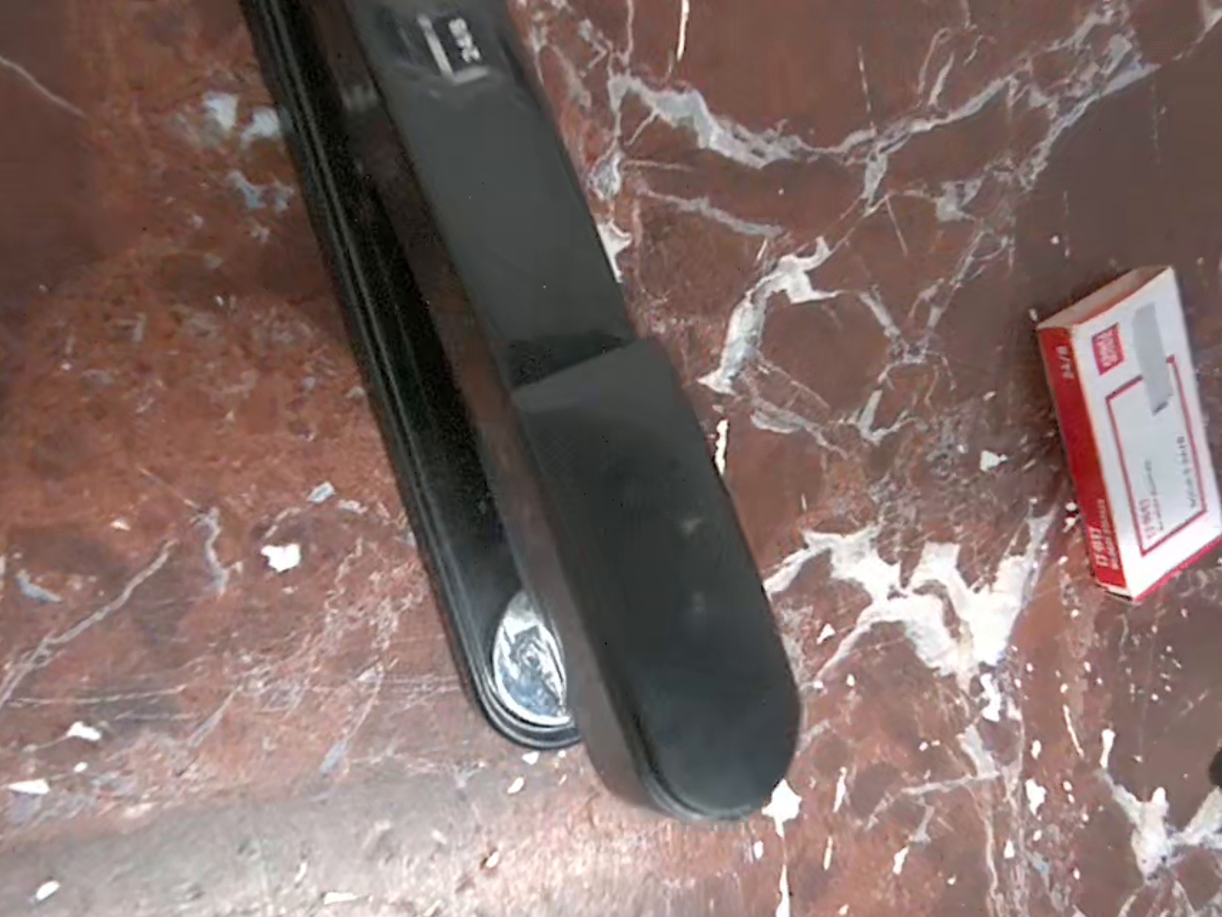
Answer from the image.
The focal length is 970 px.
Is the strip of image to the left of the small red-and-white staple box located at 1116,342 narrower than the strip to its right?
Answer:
no
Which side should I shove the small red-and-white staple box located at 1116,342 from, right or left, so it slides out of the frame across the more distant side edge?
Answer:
right
